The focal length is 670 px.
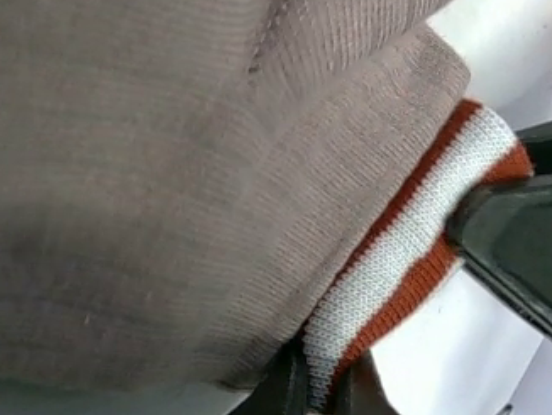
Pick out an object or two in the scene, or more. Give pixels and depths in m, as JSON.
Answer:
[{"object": "taupe sock", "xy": [73, 104], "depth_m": 0.079}]

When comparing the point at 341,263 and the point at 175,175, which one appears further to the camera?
the point at 341,263

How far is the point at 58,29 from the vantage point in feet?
0.239

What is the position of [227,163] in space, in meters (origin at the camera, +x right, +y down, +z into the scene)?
(-0.007, -0.006, 0.103)

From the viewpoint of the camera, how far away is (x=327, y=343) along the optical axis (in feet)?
0.422

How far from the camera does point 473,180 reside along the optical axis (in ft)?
0.438

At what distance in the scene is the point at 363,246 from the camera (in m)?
0.132

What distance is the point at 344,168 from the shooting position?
12.3 cm

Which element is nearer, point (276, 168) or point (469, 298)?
point (276, 168)

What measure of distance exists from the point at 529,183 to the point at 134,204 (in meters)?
0.082

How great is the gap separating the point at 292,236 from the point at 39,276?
1.88 inches

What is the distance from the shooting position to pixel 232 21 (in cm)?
9.1

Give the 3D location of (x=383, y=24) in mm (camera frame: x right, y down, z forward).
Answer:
(18, -30, 110)

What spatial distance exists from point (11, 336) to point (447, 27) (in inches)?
4.37

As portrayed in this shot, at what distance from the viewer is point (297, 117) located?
4.35 inches

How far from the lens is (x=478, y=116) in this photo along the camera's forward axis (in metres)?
0.133

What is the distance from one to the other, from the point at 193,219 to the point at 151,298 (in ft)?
0.044
